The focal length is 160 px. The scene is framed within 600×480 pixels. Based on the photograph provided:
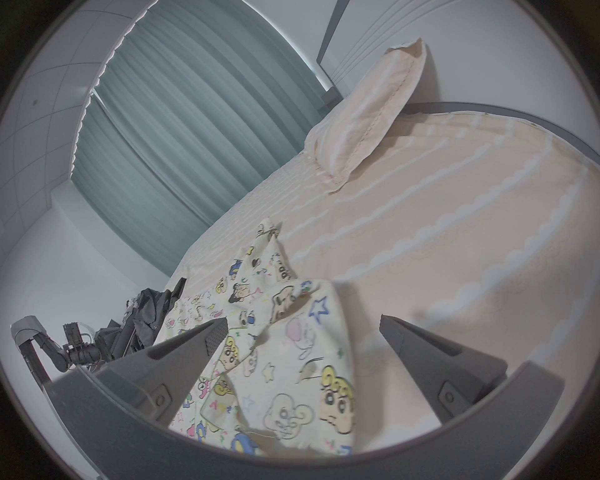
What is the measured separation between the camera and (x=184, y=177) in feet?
4.516

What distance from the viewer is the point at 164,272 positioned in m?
2.205

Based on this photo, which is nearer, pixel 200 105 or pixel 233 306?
pixel 233 306

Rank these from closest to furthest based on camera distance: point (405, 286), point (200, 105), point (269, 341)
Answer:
point (405, 286)
point (269, 341)
point (200, 105)

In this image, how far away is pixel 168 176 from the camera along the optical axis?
4.369 feet

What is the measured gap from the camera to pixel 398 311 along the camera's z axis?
0.119 metres

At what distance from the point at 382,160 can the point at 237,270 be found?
39.3 cm

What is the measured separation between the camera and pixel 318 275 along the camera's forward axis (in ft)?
0.669

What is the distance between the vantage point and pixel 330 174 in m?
0.376

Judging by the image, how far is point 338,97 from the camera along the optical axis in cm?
87.3

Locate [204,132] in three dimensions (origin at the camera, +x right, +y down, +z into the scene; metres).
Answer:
(-0.856, -0.968, 1.154)

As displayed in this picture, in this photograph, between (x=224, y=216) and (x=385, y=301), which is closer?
(x=385, y=301)

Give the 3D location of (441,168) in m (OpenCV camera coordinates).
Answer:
(0.206, -0.105, 0.177)

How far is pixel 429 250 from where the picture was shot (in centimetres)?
13.2

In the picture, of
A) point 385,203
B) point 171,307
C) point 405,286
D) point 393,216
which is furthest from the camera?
point 171,307

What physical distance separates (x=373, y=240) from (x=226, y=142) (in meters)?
1.559

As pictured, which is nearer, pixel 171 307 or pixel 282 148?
pixel 171 307

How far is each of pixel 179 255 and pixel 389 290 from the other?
8.792 ft

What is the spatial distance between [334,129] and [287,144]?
1.158 metres

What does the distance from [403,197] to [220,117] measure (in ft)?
5.186

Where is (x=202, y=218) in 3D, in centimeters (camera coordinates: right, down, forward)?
(-110.7, -24.5, 165.3)

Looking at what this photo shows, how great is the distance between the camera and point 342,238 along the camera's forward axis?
0.225 metres

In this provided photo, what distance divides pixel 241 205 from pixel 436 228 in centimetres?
104.1
